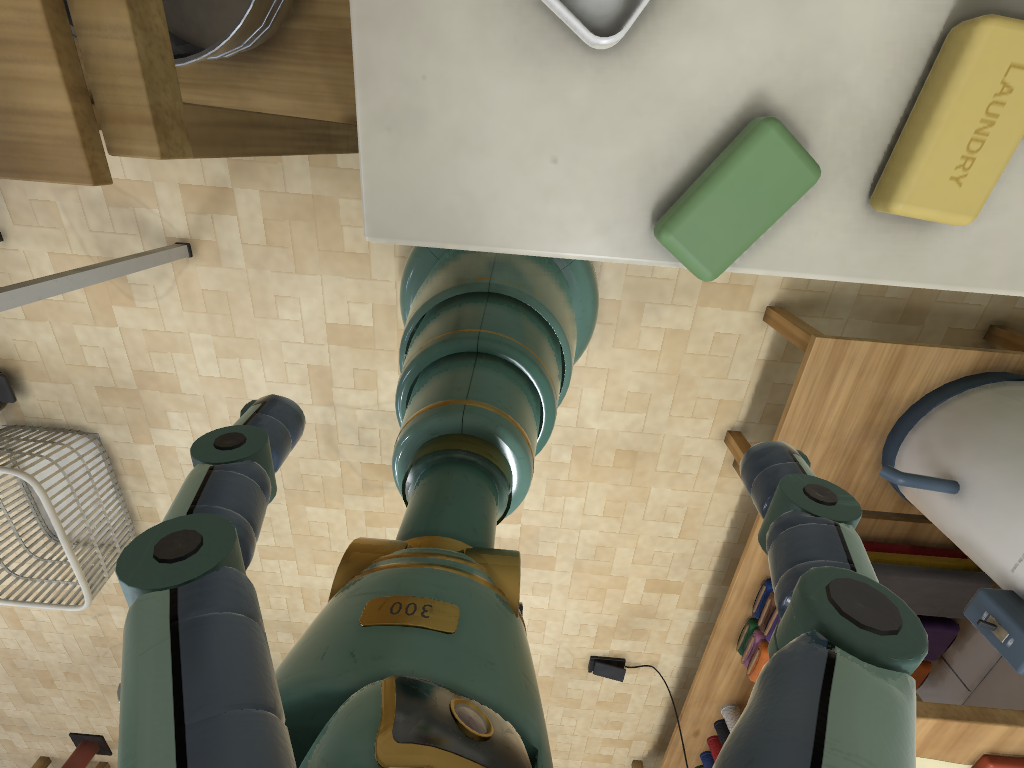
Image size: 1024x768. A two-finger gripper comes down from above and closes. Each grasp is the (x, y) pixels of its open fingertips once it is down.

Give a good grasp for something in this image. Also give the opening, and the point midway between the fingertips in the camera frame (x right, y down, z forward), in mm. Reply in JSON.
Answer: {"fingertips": [[687, 161], [761, 239]], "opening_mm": 72, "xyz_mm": [137, -117, 308]}

